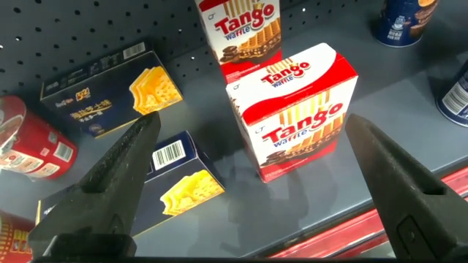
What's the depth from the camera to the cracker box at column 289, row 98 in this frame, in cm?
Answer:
Depth: 18.6 centimeters.
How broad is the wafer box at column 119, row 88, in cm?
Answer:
I'd say 11.1 centimeters.
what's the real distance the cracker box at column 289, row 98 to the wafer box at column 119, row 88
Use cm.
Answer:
About 25.5 centimeters, straight-line.
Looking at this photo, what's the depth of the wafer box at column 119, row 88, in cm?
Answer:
Somewhere near 33.4 centimeters.
